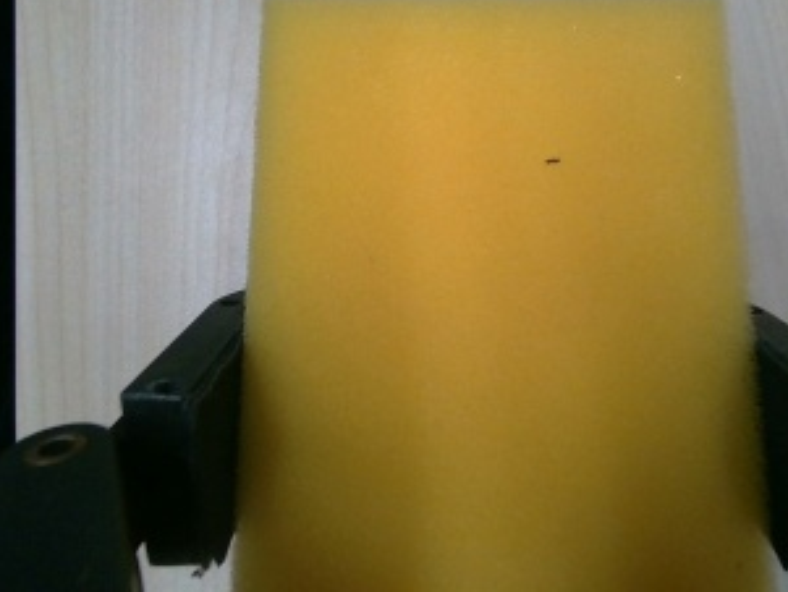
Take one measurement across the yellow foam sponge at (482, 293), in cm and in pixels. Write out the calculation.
Physical size ≈ 6.0 cm
Endpoints: (250, 293), (744, 293)
Size in the image = 744 - 250 = 494 px
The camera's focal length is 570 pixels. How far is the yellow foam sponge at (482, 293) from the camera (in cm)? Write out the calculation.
Depth = focal length · physical size / size in the image = 570 · 6.0 / 494 = 6.9 cm
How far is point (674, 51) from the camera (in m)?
0.07
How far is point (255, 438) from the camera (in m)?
0.07
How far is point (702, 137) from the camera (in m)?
0.07
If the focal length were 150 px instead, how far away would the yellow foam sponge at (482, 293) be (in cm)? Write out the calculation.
Depth = focal length · physical size / size in the image = 150 · 6.0 / 494 = 1.8 cm
